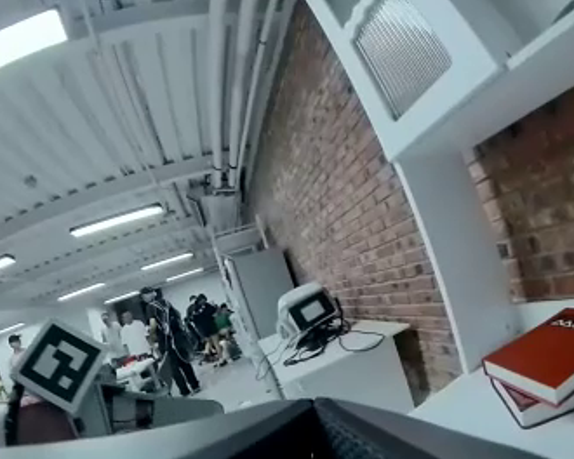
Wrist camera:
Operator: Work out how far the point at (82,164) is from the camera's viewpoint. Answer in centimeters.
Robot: approximately 234.7 centimeters
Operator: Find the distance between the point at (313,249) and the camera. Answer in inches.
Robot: approximately 75.0 inches
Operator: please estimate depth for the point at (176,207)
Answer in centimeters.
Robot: approximately 381.1 centimeters
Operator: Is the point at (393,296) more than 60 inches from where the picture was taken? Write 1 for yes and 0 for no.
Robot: 0
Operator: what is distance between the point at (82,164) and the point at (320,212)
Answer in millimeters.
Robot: approximately 2450 millimeters
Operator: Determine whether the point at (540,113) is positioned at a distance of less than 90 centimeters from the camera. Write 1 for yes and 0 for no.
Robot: 1
